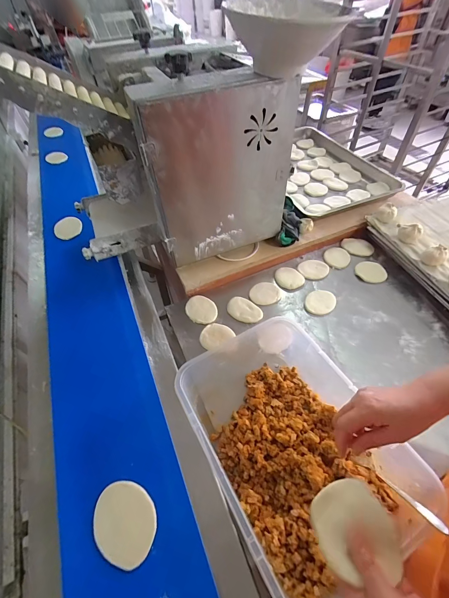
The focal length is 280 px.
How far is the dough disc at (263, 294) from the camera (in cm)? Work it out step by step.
Edge pixels: (249, 294), (282, 294)
Physical size ≈ 9.2 cm
Size in pixels = 282 − 249 = 33 px
Distance = focal length × physical size / size in pixels = 280 × 9.2 / 33 = 78.1 cm
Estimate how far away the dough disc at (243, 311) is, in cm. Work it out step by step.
Edge pixels: (229, 301), (259, 321)
Physical size ≈ 9.8 cm
Size in pixels = √((259 − 229)² + (321 − 301)²) = 36 px
Distance = focal length × physical size / size in pixels = 280 × 9.8 / 36 = 76.2 cm
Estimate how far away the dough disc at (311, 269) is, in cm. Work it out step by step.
Edge pixels: (297, 269), (329, 269)
Physical size ≈ 9.6 cm
Size in pixels = 329 − 297 = 32 px
Distance = focal length × physical size / size in pixels = 280 × 9.6 / 32 = 84.0 cm
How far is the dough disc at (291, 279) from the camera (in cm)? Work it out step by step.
Edge pixels: (274, 279), (305, 279)
Physical size ≈ 9.0 cm
Size in pixels = 305 − 274 = 31 px
Distance = focal length × physical size / size in pixels = 280 × 9.0 / 31 = 81.3 cm
